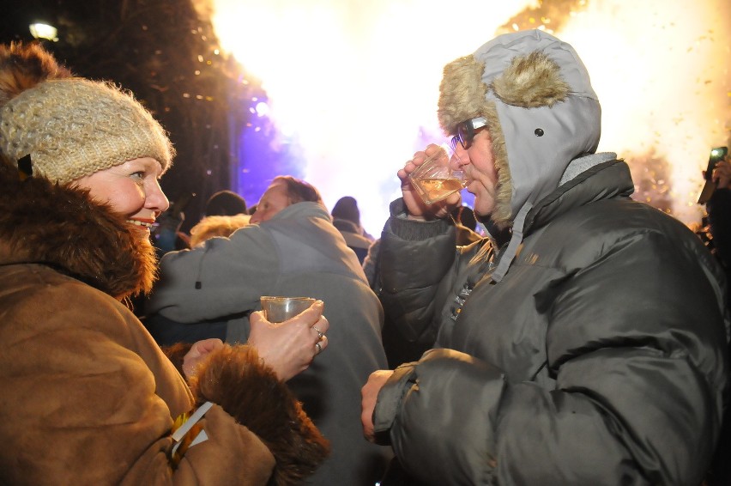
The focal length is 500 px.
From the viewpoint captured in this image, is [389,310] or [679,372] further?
[389,310]

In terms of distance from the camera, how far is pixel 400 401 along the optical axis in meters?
1.57

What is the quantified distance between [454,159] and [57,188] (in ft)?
4.96

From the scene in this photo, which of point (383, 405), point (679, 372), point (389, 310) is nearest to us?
point (679, 372)

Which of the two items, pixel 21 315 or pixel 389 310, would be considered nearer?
pixel 21 315

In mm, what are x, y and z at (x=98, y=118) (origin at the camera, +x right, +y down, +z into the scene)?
(-957, -447, 1798)

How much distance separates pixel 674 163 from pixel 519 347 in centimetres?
2318

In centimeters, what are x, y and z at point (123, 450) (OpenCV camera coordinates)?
(-61, 52, 127)

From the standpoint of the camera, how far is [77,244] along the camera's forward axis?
1476mm

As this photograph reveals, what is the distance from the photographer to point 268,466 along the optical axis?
5.15 feet

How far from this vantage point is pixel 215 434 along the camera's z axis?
4.88 ft

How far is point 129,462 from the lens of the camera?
50.0 inches

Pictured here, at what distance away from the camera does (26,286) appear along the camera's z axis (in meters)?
1.37

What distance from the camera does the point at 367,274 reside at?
456cm

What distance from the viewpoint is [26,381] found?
4.04ft

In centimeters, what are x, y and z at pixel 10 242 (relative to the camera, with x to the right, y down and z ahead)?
(-99, 0, 141)

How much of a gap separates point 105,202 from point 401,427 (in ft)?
4.05

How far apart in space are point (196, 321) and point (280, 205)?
3.82 ft

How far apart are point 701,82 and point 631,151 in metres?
4.64

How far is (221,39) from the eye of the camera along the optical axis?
12242 mm

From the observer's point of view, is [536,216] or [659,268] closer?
[659,268]

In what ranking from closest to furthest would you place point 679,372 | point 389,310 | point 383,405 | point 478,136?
point 679,372 → point 383,405 → point 478,136 → point 389,310

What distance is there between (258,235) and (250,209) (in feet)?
9.82
